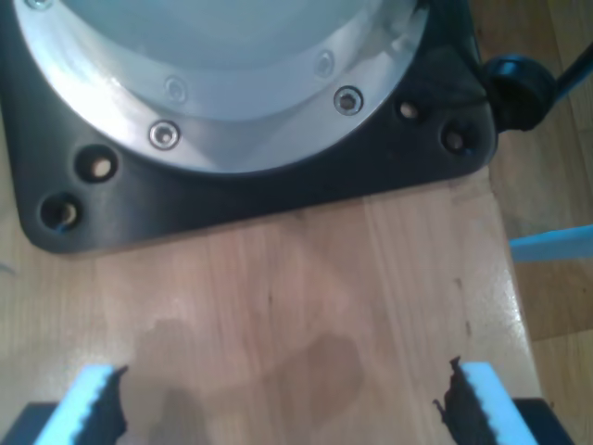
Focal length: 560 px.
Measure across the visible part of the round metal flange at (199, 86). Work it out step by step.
True size ≈ 9.5 cm
Edges: (51, 86), (395, 86)
Size in pixels = 395 − 51 = 344 px
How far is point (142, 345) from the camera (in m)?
0.17
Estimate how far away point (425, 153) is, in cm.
17.4
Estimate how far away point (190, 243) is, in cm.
17.3
